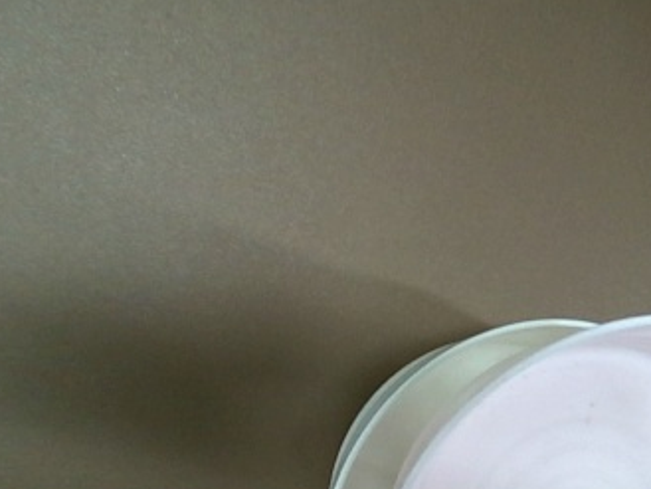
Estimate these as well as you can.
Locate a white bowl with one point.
(382, 426)
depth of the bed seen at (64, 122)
not in view
